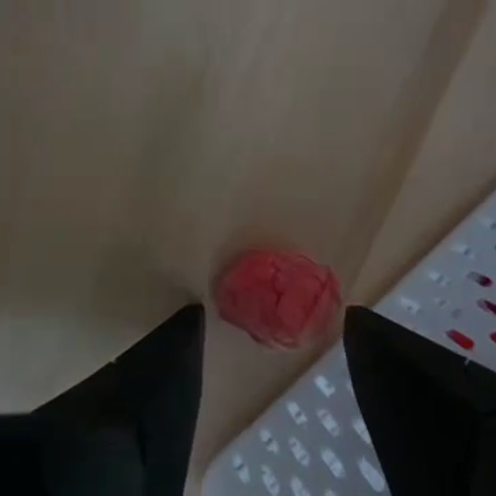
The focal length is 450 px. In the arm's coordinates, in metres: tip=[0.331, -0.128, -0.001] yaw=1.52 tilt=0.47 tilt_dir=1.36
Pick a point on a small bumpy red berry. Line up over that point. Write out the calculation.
Small bumpy red berry: at (277, 296)
Going straight down, the gripper lands at: (274, 329)
Error right in the picture ≈ -0.002 m
Error up in the picture ≈ 0.012 m
Picture right, in the arm's axes = (cos(yaw), sin(yaw)) = (cos(1.52), sin(1.52)) = (0.051, 0.999)
Picture up, in the arm's axes = (-sin(yaw), cos(yaw)) = (-0.999, 0.051)
Move = error right * picture right + error up * picture up = -0.002 * (0.051, 0.999) + 0.012 * (-0.999, 0.051) = (-0.012, -0.001) m
New position = tip + move = (0.331, -0.128) + (-0.012, -0.001) = (0.319, -0.129) m
Length of the move = sqrt((-0.012)^2 + (-0.001)^2) = 0.012 m
Lined up before the move (within 0.02 m)? 0.012 < 0.02, so yes
